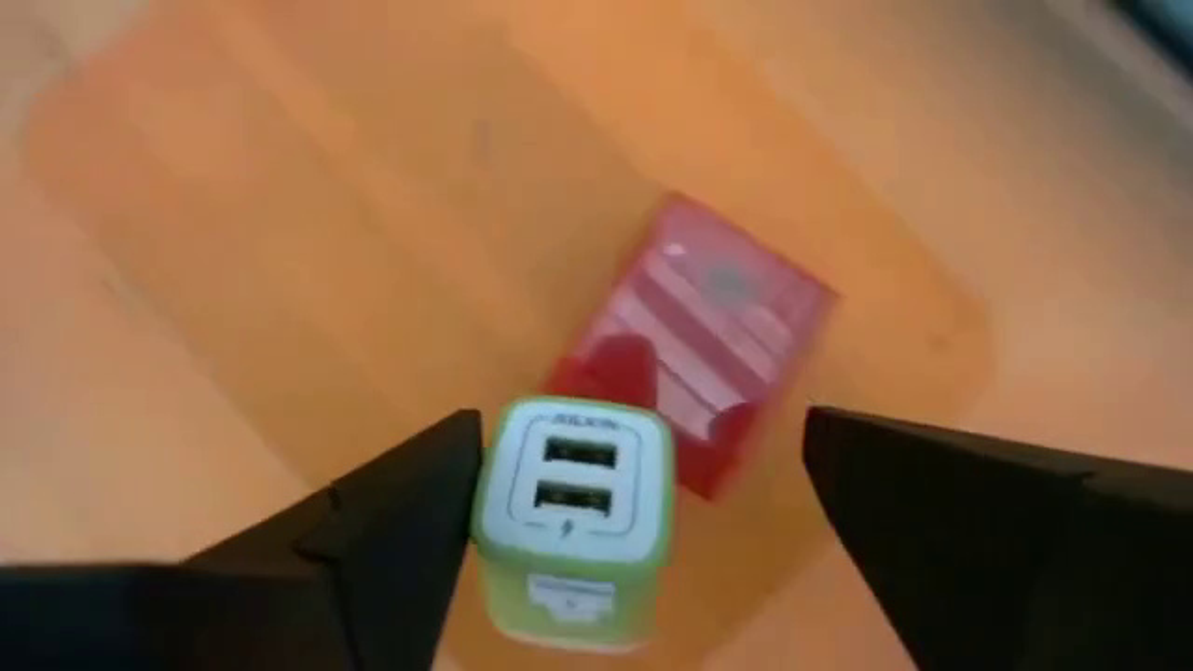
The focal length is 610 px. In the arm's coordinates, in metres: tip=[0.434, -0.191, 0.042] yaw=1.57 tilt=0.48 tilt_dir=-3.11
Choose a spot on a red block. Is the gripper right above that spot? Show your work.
Red block: at (718, 345)
Where the gripper would land: (651, 434)
Gap right in the picture ≈ 0.017 m
Gap up in the picture ≈ 0.019 m
Picture right, in the arm's axes = (cos(yaw), sin(yaw)) = (cos(1.57), sin(1.57)) = (0.001, 1.000)
Picture up, in the arm's axes = (-sin(yaw), cos(yaw)) = (-1.000, 0.001)
Move = gap right × picture right + gap up × picture up = 0.017 × (0.001, 1.000) + 0.019 × (-1.000, 0.001) = (-0.019, 0.017) m
New position = tip + move = (0.434, -0.191) + (-0.019, 0.017) = (0.415, -0.174) m
Length of the move = √((-0.019)² + 0.017²) = 0.025 m
Lined up (within 0.02 m)? 0.025 ≥ 0.02, so no
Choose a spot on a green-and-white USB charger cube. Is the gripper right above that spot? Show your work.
Green-and-white USB charger cube: at (563, 513)
Where the gripper would land: (651, 434)
Gap right in the picture ≈ -0.015 m
Gap up in the picture ≈ -0.011 m
Picture right, in the arm's axes = (cos(yaw), sin(yaw)) = (cos(1.57), sin(1.57)) = (0.001, 1.000)
Picture up, in the arm's axes = (-sin(yaw), cos(yaw)) = (-1.000, 0.001)
Move = gap right × picture right + gap up × picture up = -0.015 × (0.001, 1.000) + (-0.011) × (-1.000, 0.001) = (0.011, -0.015) m
New position = tip + move = (0.434, -0.191) + (0.011, -0.015) = (0.445, -0.206) m
Length of the move = √(0.011² + (-0.015)²) = 0.019 m
Lined up (within 0.02 m)? 0.019 < 0.02, so yes
